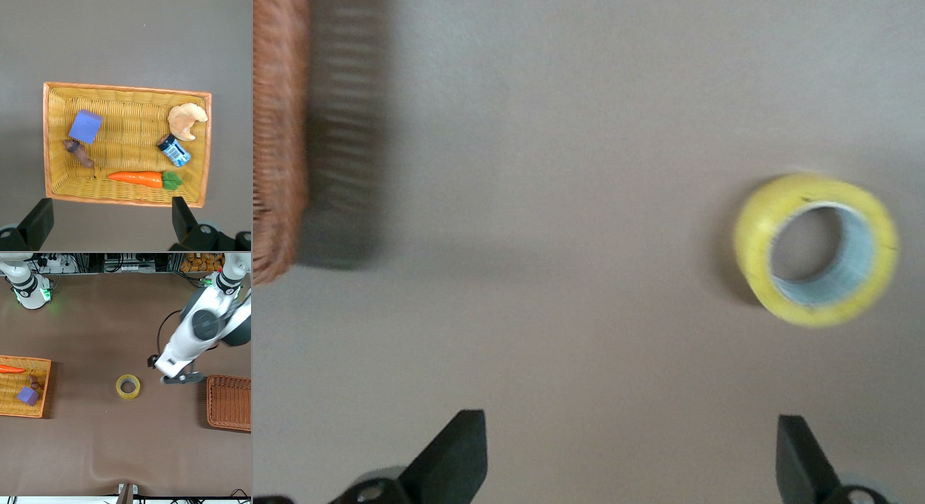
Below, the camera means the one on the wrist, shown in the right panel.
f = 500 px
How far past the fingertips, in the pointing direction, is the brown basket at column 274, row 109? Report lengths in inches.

5.5 inches

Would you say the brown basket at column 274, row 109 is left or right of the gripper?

left

